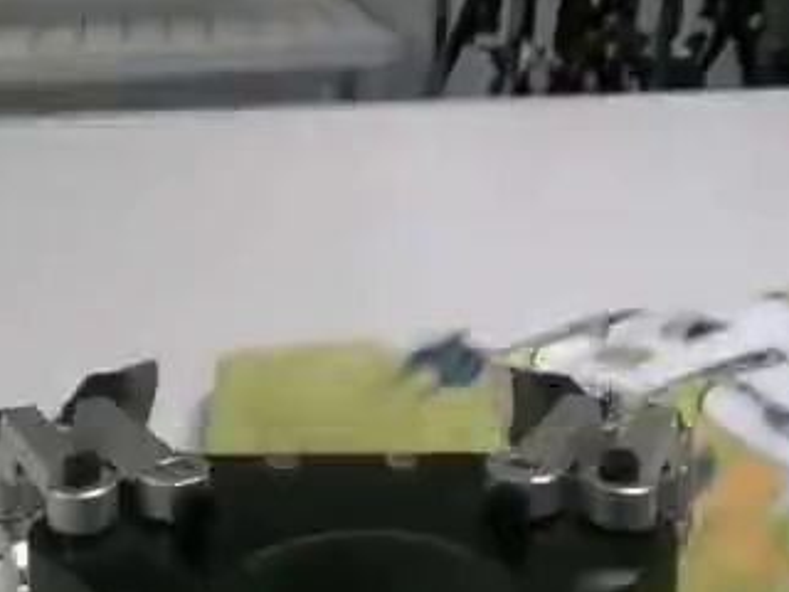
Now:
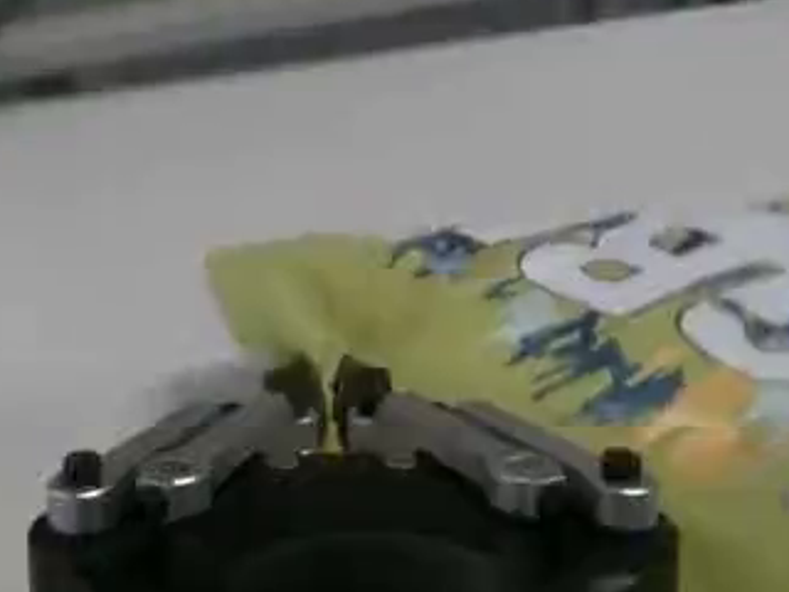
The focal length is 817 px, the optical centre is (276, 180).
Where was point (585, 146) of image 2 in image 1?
[151, 228]
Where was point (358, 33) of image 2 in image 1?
[128, 95]
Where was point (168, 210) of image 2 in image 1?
out of view
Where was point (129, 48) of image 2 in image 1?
out of view
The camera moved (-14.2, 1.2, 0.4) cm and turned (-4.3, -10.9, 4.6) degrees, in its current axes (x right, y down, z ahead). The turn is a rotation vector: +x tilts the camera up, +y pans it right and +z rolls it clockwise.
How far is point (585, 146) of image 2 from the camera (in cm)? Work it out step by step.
Match in image 1: (151, 228)
Lens distortion: small
Without the rotation = (151, 228) rotated by (4.3, 10.9, -4.6) degrees = (309, 170)
Disparity in x = 309 − 585 = -276 px
Pixels from centre = 309 − 276 = 33 px
Depth = (focal length × move right − pixels from centre × move ahead) / disparity = (817 × (-14.2) − 33 × 0.4) / (-276) = (-11601.4 − 13.2) / (-276) = -11614.6 / (-276) = 42.1 cm
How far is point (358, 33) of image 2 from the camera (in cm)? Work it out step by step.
Match in image 1: (128, 95)
Lens distortion: small
Without the rotation = (128, 95) rotated by (4.3, 10.9, -4.6) degrees = (276, 40)
Disparity in x = 276 − 358 = -82 px
Pixels from centre = 276 − 276 = 0 px
Depth = (focal length × move right − pixels from centre × move ahead) / disparity = (817 × (-14.2) − 0 × 0.4) / (-82) = (-11601.4 − 0) / (-82) = -11601.4 / (-82) = 141.5 cm
